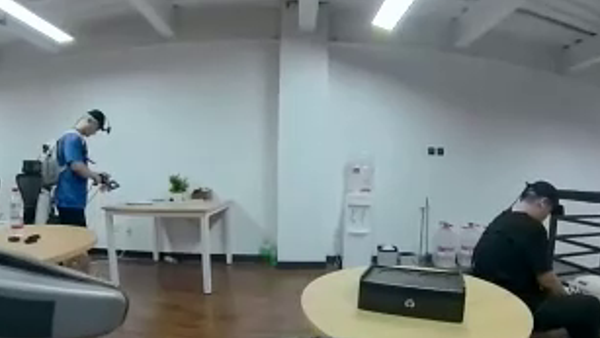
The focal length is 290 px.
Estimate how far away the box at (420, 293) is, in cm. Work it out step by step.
Real size ≈ 23.7 cm
Edge pixels: (358, 288), (463, 297)
Size in the image = √((463 − 358)² + (297 − 288)²) = 105 px
Distance from the camera = focal length × real size / size in the image = 290 × 23.7 / 105 = 65.5 cm
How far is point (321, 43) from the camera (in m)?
3.00
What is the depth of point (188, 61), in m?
3.13
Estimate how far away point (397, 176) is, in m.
3.31
